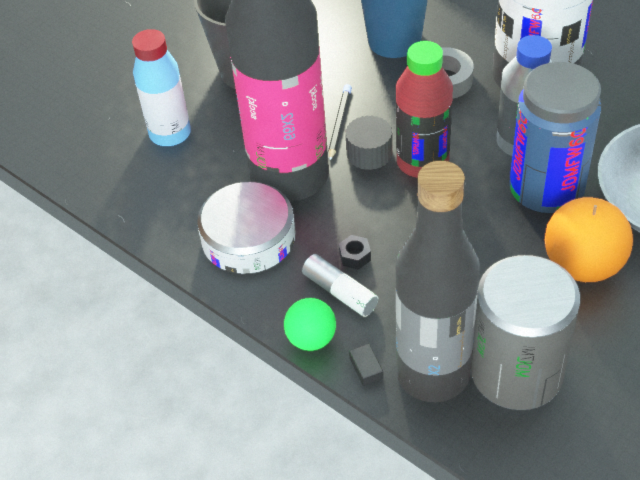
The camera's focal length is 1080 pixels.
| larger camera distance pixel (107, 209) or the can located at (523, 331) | pixel (107, 209) |
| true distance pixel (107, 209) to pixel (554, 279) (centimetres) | 43.5 |
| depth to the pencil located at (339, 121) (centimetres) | 105.5 |
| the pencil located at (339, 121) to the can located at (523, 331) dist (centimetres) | 36.4 |
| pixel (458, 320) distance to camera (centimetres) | 77.6 |
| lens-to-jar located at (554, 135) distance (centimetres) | 89.3 |
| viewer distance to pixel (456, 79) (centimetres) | 106.7 |
